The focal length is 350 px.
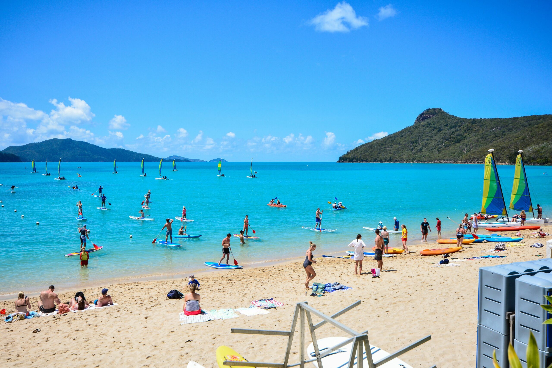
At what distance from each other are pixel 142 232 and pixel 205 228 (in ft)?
14.0

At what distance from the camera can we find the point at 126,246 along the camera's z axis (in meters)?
20.1

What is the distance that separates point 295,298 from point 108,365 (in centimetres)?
536

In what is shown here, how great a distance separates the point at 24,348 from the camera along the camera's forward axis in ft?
25.4

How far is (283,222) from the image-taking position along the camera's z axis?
28.1 meters

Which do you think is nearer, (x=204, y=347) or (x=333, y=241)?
(x=204, y=347)

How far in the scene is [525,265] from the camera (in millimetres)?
4109

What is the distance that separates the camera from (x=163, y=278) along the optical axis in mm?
14648

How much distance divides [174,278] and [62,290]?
4018mm

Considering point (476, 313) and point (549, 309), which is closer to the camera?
point (549, 309)

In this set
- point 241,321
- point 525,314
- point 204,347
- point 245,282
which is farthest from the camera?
point 245,282

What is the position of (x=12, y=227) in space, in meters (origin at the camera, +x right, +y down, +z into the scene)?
(-18.74, 3.12, 25.19)

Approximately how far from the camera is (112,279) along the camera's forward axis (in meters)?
14.6

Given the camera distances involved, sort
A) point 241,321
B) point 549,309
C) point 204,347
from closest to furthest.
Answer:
point 549,309, point 204,347, point 241,321

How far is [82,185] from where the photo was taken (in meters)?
68.1

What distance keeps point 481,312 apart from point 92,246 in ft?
65.5

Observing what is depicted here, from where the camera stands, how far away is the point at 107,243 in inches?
814

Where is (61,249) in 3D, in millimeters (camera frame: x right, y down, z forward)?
(-11562, 3561, 19141)

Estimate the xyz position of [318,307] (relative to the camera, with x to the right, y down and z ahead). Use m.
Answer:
(1.15, 3.34, 9.63)

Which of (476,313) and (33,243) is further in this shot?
(33,243)

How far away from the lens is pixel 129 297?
1158 centimetres

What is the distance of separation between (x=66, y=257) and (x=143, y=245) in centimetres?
387

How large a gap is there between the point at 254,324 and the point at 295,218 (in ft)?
70.5
